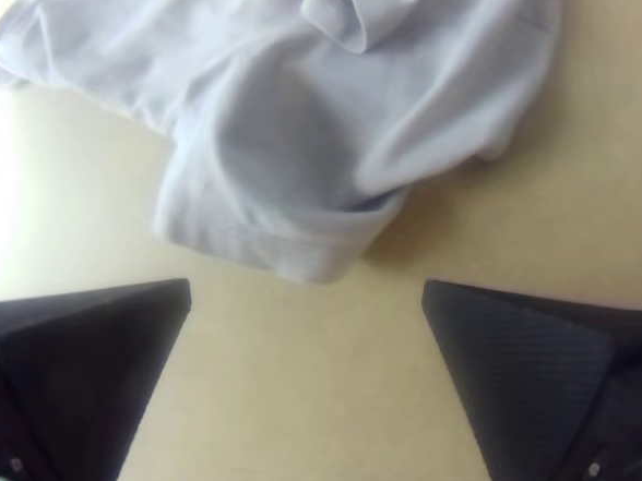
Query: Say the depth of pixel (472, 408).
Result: 8.4 centimetres
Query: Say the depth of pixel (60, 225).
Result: 22.0 centimetres
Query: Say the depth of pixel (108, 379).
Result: 6.6 centimetres
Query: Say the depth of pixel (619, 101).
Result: 13.2 centimetres
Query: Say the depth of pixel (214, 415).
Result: 17.7 centimetres
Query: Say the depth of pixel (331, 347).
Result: 16.4 centimetres
